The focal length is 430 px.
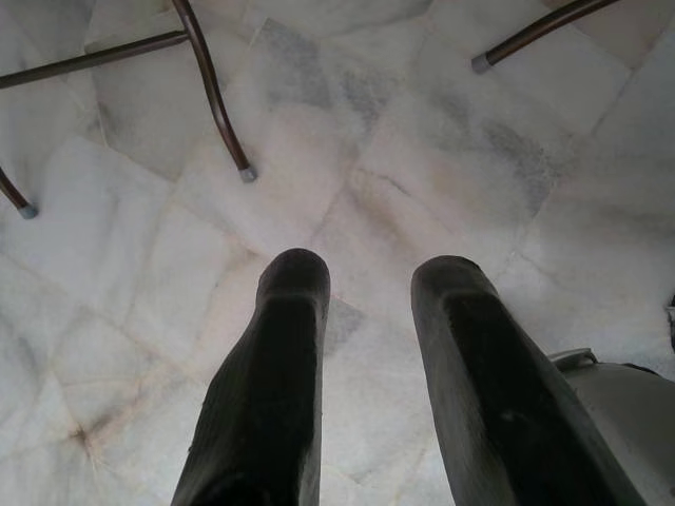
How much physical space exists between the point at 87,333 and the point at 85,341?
13 mm

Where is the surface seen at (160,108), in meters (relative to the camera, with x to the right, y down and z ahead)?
(-0.299, -0.240, 0.716)

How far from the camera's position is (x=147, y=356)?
705 mm

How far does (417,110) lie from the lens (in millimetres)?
627

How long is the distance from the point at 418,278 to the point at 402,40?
628mm

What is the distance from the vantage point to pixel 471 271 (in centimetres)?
9.6

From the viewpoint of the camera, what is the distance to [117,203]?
2.394 ft

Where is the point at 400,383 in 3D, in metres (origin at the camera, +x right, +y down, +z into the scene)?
(0.085, 0.188, 0.616)

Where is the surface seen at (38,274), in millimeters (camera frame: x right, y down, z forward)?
(-536, 40, 762)

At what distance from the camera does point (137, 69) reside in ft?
2.419

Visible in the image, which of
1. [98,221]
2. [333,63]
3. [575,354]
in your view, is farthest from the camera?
[98,221]

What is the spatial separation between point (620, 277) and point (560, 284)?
7.5 cm

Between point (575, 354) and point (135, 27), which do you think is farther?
point (135, 27)

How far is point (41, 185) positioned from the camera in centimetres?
77.5

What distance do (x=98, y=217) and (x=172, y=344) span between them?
257 mm

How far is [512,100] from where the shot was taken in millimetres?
604

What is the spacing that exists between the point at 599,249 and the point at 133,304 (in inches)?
28.00

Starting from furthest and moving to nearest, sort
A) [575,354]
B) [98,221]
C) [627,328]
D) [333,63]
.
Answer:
[98,221] > [333,63] > [627,328] > [575,354]

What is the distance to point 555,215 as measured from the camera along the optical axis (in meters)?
0.589

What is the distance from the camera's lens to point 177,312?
69.4 centimetres

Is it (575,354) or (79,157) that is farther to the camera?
(79,157)

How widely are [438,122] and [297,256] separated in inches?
22.60

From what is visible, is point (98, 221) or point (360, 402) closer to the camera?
point (360, 402)
